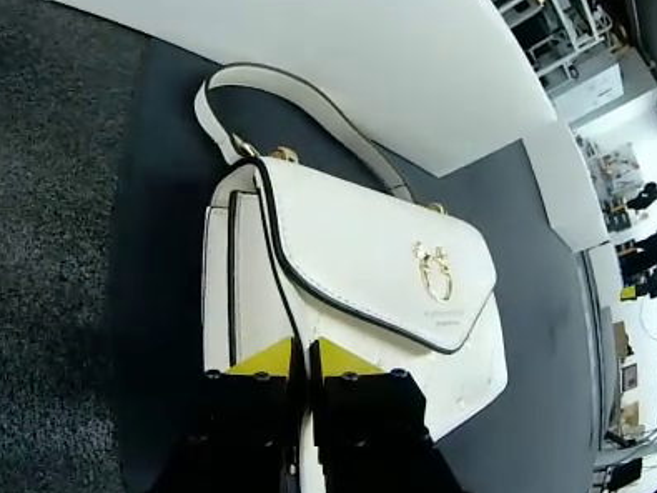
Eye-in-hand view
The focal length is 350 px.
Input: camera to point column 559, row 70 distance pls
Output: 134.3 inches.
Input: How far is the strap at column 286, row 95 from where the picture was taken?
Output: 9.2 inches.
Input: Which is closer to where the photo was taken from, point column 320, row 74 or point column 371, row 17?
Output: Point column 371, row 17.
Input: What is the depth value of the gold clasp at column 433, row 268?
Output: 6.6 inches.
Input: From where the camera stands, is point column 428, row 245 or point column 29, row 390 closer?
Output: Point column 29, row 390.
